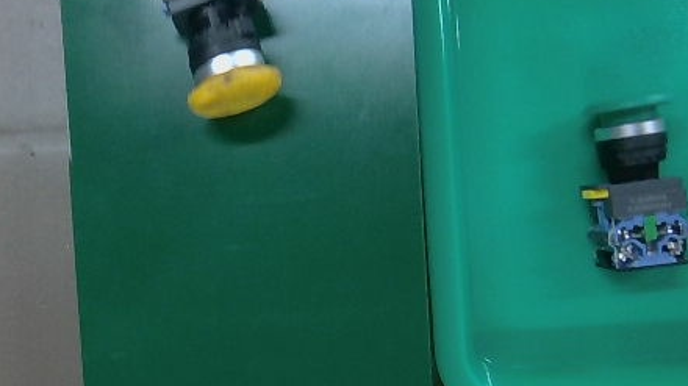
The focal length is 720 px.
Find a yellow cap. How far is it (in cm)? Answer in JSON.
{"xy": [230, 92], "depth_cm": 28.3}
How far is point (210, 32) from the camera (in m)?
0.277
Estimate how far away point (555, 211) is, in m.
0.354
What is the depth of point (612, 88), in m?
0.348
